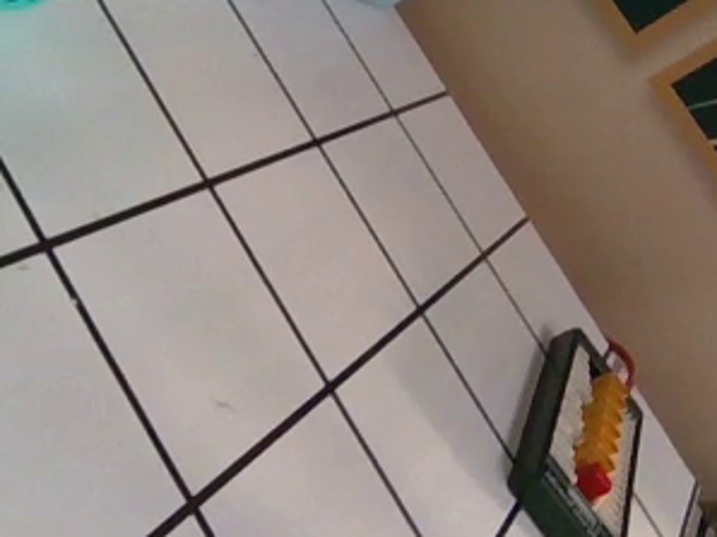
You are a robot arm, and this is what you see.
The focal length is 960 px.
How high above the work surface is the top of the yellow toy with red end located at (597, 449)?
2.7cm
